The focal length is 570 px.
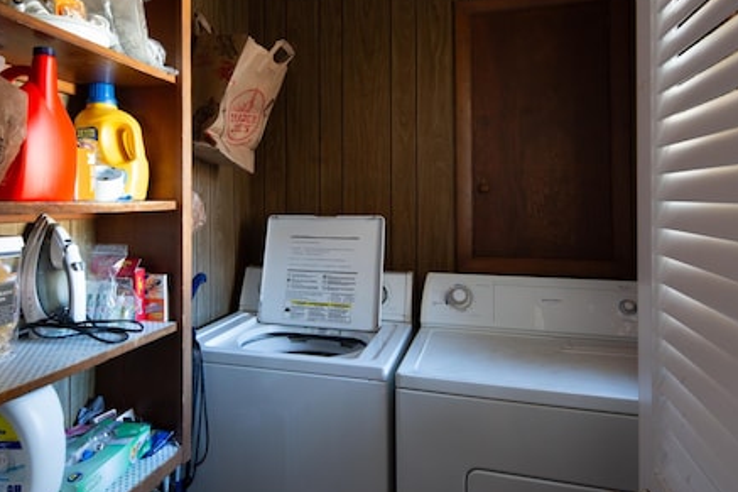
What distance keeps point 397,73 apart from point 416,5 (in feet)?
0.88

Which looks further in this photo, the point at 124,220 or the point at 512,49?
the point at 512,49

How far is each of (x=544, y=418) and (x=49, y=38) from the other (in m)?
1.40

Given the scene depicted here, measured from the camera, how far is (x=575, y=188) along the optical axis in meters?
2.23

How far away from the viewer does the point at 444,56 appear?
2.35 meters

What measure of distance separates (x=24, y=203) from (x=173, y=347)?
1.98 ft

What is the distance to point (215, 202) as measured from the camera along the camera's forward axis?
2245mm

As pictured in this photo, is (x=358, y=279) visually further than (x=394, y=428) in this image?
Yes

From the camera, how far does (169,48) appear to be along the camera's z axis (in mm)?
1422

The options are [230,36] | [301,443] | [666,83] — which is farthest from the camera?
[230,36]

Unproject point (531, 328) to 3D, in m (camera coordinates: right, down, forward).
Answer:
(0.56, 0.29, 2.05)

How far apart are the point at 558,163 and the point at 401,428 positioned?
1222 mm

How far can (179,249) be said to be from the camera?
1414mm

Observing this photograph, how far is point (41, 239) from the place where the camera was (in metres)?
1.21

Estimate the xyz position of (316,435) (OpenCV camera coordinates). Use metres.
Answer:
(-0.15, 0.55, 1.62)

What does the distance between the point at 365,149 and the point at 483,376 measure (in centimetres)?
119

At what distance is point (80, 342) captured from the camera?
3.88 feet

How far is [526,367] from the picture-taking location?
5.46ft

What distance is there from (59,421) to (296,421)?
0.70 m

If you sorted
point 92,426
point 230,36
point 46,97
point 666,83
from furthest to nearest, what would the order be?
point 230,36 → point 92,426 → point 46,97 → point 666,83

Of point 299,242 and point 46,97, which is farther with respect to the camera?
point 299,242

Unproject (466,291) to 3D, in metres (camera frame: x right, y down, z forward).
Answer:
(0.36, 0.17, 2.15)

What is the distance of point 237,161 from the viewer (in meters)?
2.10
